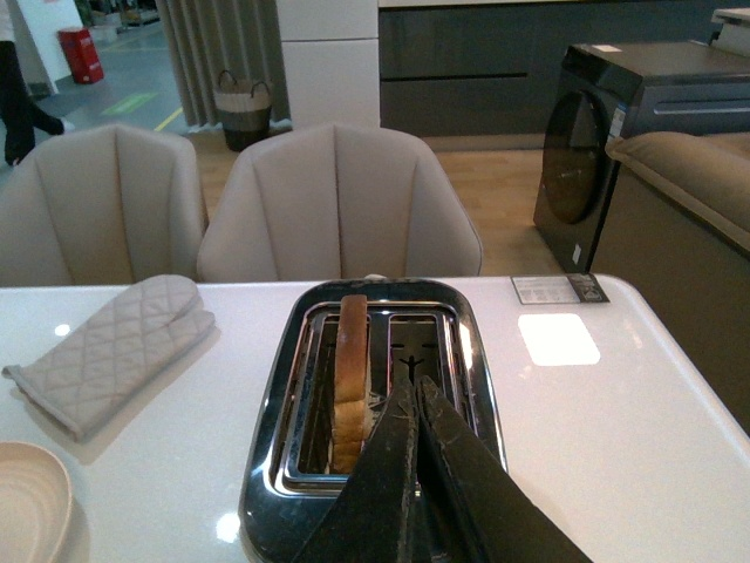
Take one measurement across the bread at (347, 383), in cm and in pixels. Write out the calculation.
Real size ≈ 1.9 cm
Edges: (334, 383), (365, 384)
Size in pixels = √((365 − 334)² + (384 − 383)²) = 31 px
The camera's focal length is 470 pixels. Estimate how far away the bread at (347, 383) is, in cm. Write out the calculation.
Distance from the camera = focal length × real size ÷ size in pixels = 470 × 1.9 ÷ 31 = 28.8 cm
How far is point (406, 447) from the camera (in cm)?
7.7
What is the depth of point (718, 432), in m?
0.506
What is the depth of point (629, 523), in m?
0.427
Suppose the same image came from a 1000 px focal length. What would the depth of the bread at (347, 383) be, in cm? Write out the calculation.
Distance from the camera = focal length × real size ÷ size in pixels = 1000 × 1.9 ÷ 31 = 61.3 cm
